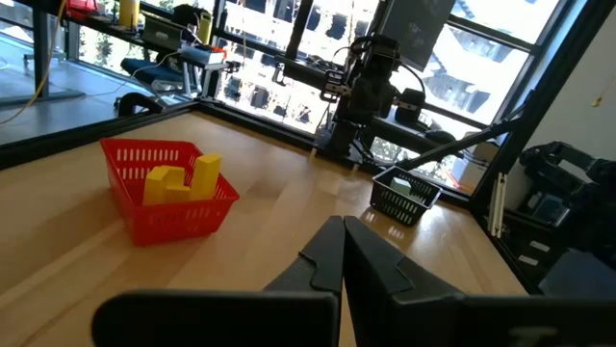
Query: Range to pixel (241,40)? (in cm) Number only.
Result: 325.2
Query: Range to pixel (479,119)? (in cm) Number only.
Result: 333.3
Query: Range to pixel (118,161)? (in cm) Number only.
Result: 38.7
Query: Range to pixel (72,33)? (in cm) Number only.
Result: 339.3
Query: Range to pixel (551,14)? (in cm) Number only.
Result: 289.1
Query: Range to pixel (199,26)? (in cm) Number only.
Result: 235.5
